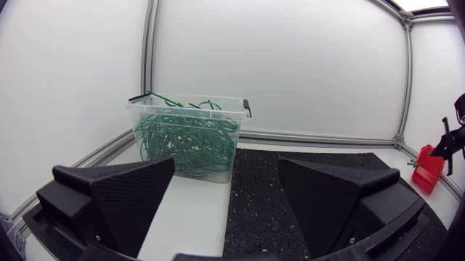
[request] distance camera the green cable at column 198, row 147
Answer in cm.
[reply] 33.8 cm
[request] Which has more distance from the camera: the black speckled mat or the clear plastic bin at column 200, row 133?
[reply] the clear plastic bin
